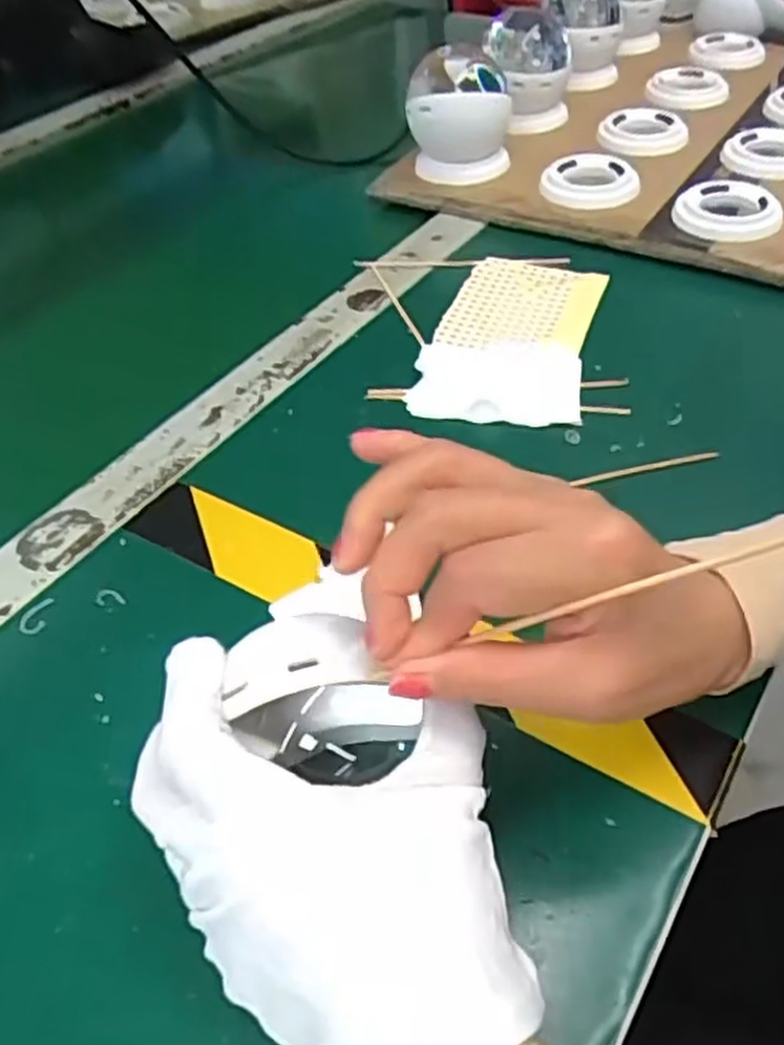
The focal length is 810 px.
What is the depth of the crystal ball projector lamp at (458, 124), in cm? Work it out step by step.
Endpoints: (458, 43), (458, 186)
Physical size: about 10.9 cm
Size in the image = 186 - 43 = 143 px
Depth = focal length * physical size / size in the image = 810 * 10.9 / 143 = 61.7 cm
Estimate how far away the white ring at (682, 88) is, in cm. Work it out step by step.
Endpoints: (645, 88), (729, 88)
Physical size: about 7.6 cm
Size in the image = 729 - 645 = 84 px
Depth = focal length * physical size / size in the image = 810 * 7.6 / 84 = 73.3 cm
